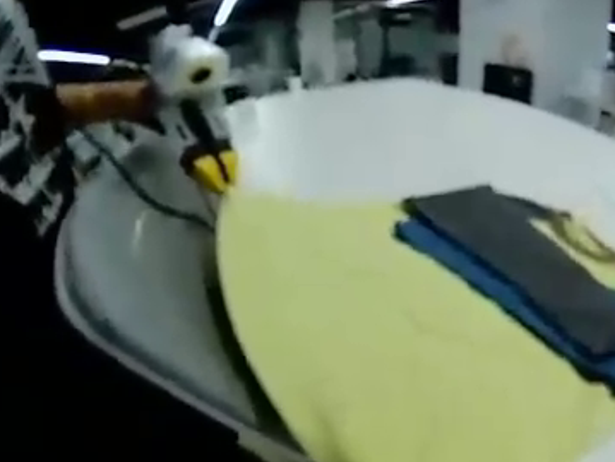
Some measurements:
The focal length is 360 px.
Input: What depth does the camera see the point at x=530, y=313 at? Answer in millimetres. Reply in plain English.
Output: From the viewpoint of this photo, the point at x=530, y=313 is 253 millimetres away.
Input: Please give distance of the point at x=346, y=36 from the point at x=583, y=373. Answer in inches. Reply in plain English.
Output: The distance from the point at x=346, y=36 to the point at x=583, y=373 is 236.0 inches.
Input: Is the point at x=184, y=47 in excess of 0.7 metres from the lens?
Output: Nope.
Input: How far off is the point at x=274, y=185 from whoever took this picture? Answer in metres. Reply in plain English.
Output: The camera sees the point at x=274, y=185 at a depth of 0.599 metres.
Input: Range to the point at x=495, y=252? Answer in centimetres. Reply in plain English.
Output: In camera coordinates, the point at x=495, y=252 has a depth of 32.8 centimetres.
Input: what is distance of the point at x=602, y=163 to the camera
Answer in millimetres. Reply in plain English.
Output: Seen from the camera, the point at x=602, y=163 lies at a depth of 567 millimetres.
